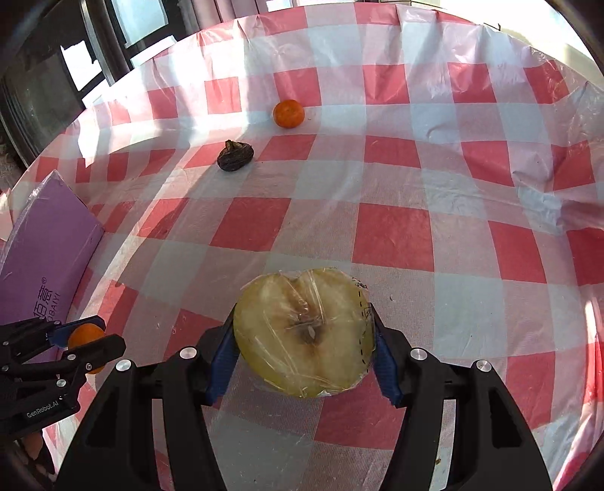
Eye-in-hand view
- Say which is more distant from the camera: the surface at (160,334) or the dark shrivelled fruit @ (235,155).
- the dark shrivelled fruit @ (235,155)
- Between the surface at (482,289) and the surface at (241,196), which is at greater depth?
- the surface at (241,196)
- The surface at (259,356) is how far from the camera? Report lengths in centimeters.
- 9.1 centimeters
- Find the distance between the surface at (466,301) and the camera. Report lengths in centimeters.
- 12.0 centimeters
